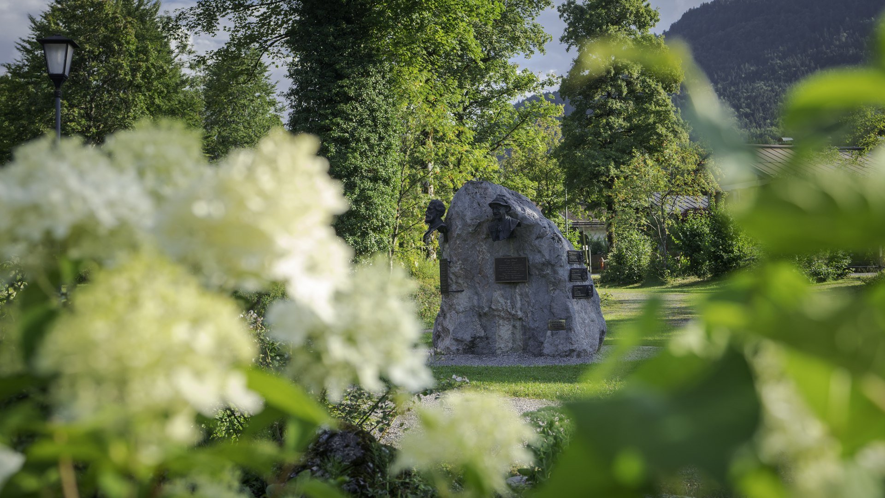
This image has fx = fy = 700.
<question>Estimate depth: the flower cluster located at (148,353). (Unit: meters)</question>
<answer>Estimated at 0.457 meters.</answer>
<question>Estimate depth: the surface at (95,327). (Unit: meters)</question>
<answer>Estimated at 0.456 meters.</answer>
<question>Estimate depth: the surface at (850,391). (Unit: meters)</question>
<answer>Estimated at 0.445 meters.</answer>
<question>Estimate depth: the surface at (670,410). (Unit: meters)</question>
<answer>Estimated at 0.444 meters.</answer>
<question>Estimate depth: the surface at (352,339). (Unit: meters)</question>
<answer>Estimated at 0.487 meters.</answer>
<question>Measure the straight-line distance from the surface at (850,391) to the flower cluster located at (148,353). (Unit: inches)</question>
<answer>Roughly 17.9 inches in a straight line.</answer>
